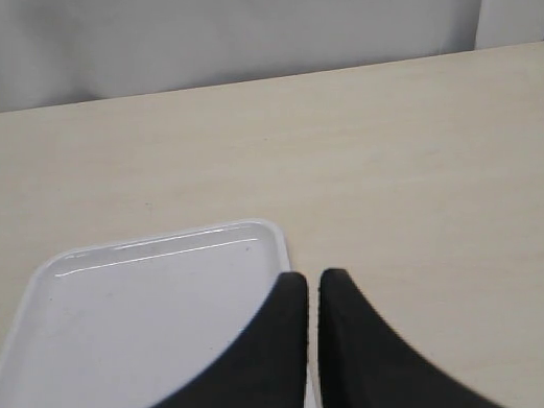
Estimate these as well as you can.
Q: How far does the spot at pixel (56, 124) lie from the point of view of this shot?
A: About 64 cm
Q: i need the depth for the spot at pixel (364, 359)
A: About 8 cm
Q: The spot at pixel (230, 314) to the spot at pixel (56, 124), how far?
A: About 40 cm
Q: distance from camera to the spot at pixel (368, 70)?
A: About 66 cm
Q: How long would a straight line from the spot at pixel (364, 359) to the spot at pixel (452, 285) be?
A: About 30 cm
